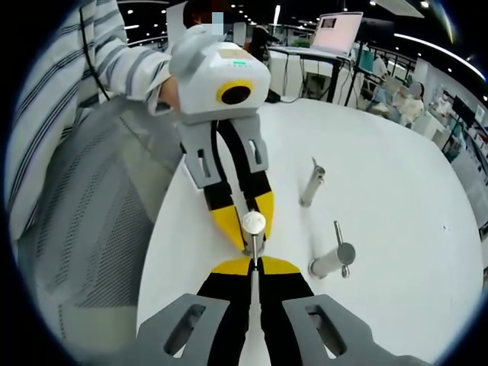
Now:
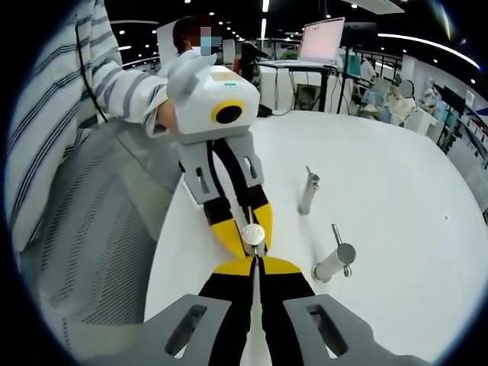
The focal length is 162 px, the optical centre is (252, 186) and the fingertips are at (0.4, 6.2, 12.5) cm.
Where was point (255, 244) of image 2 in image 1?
[255, 233]
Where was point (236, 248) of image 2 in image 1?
[235, 237]
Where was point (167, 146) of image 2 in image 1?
[169, 126]
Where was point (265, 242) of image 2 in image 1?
[265, 232]
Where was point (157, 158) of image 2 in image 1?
[158, 137]
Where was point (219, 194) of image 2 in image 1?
[220, 178]
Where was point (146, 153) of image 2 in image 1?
[148, 132]
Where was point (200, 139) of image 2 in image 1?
[203, 119]
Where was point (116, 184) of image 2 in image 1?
[115, 163]
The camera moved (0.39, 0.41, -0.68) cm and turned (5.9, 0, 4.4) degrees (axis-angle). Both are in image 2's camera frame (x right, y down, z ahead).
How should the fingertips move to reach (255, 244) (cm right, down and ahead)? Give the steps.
Match in image 1: (255, 233)
Lens distortion: small
Corrected for the turn = (255, 233) rotated by (-5.9, 0, -4.4) degrees = (259, 251)
Disparity in y = 251 − 244 = 7 px, too small to triangulate
Estimated depth ≈ 12.2 cm
Right of the camera ≈ 0.3 cm
Down from the camera ≈ 4.6 cm
From the fingertips = (right, down, depth) − fingertips = (0.3, 4.6, 12.2) − (0.4, 6.2, 12.5) = (-0.1, -1.6, -0.3) cm
Between the fingers? maybe
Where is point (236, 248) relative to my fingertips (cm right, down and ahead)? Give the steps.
Match in image 1: (235, 237)
Lens distortion: too large to triangulate
Estimated depth ≈ 14.0 cm
Right of the camera ≈ -1.4 cm
Down from the camera ≈ 5.8 cm
From the fingertips = (right, down, depth) − fingertips = (-1.4, 5.8, 14.0) − (0.4, 6.2, 12.5) = (-1.8, -0.4, 1.5) cm
Between the fingers? maybe
